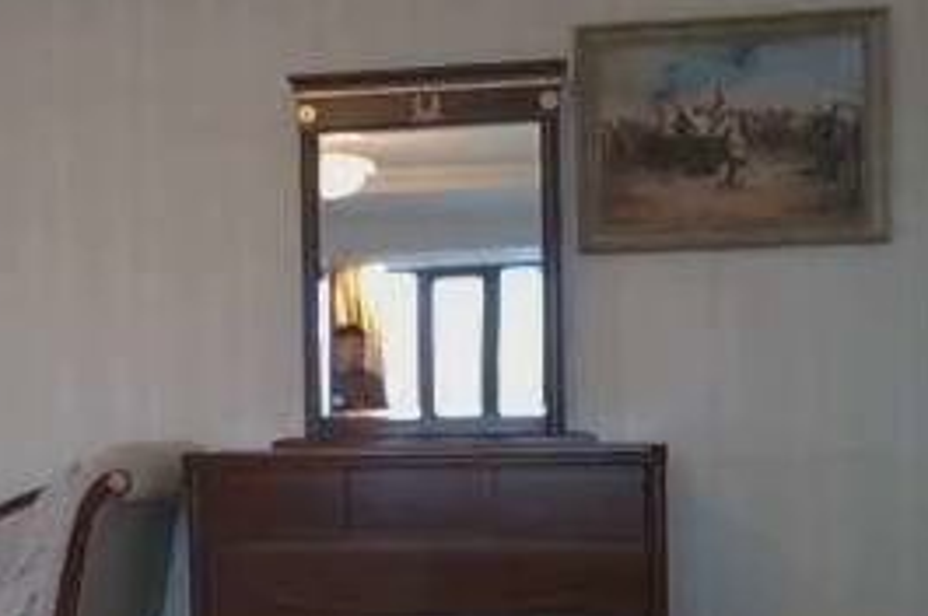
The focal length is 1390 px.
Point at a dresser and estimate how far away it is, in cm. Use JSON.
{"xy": [485, 547], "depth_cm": 315.2}
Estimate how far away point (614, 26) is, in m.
3.481
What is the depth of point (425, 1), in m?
3.557
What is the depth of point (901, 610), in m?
3.415
